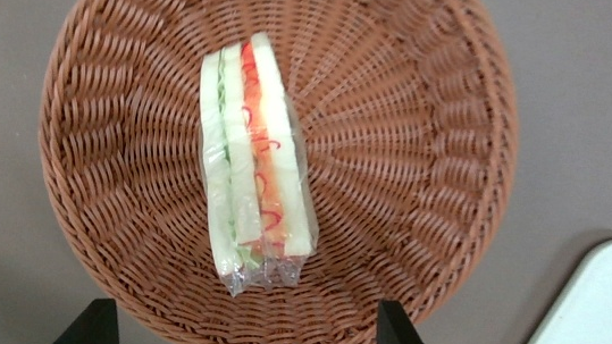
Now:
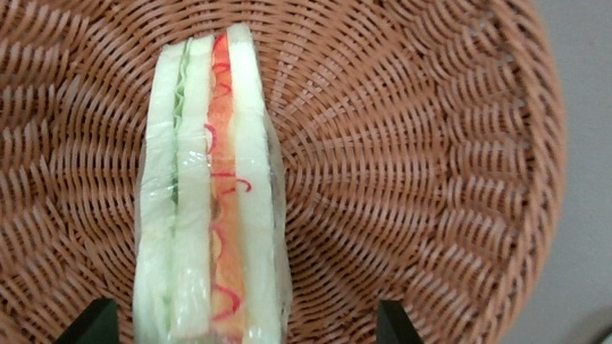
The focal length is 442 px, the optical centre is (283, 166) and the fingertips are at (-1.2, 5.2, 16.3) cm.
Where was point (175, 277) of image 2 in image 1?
[235, 206]
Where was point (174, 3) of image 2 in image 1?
[208, 24]
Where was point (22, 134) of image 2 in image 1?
[104, 134]
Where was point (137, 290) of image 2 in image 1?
[211, 219]
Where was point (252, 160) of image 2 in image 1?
[279, 127]
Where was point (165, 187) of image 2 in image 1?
[219, 152]
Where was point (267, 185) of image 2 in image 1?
[291, 143]
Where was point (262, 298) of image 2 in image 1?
[295, 213]
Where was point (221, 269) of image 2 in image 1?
[265, 199]
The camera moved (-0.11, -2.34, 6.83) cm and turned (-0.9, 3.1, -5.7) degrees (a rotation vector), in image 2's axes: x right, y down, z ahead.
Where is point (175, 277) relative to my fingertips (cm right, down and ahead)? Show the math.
Same point in image 1: (235, 206)
Lens distortion: small
Corrected for the turn = (235, 206) rotated by (0.9, -3.1, 5.7) degrees = (207, 193)
Disparity in y = 193 − 277 = -84 px
Pixels from centre = 193 − 166 = 27 px
Depth = (focal length × move down − pixels from centre × move ahead) ÷ disparity = (442 × (-2.34) − 27 × 6.83) ÷ (-84) = (-1034.28 − 184.41) ÷ (-84) = -1218.69 ÷ (-84) = 14.5 cm
Right of the camera = (x − centre x) × depth ÷ focal length = (175 − 283) × 14.5 ÷ 442 = -3.5 cm
Down from the camera = (y − centre y) × depth ÷ focal length = (277 − 166) × 14.5 ÷ 442 = 3.6 cm
From the fingertips = (right, down, depth) − fingertips = (-3.5, 3.6, 14.5) − (-1.2, 5.2, 16.3) = (-2.3, -1.6, -1.8) cm
Would closing now pinch that exact spot? no
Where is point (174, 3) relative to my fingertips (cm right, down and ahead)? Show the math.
Same point in image 1: (208, 24)
Lens distortion: small
Corrected for the turn = (208, 24) rotated by (0.9, -3.1, 5.7) degrees = (198, 7)
Disparity in x = 198 − 174 = 24 px
Pixels from centre = 198 − 283 = -85 px
Depth = (focal length × move right − pixels from centre × move ahead) ÷ disparity = (442 × (-0.11) − (-85) × 6.83) ÷ 24 = (-48.62 − (-580.55)) ÷ 24 = 531.93 ÷ 24 = 22.2 cm
Right of the camera = (x − centre x) × depth ÷ focal length = (174 − 283) × 22.2 ÷ 442 = -5.5 cm
Down from the camera = (y − centre y) × depth ÷ focal length = (3 − 166) × 22.2 ÷ 442 = -8.2 cm
From the fingertips = (right, down, depth) − fingertips = (-5.5, -8.2, 22.2) − (-1.2, 5.2, 16.3) = (-4.3, -13.4, 5.9) cm
Would closing now pinch that exact spot? no
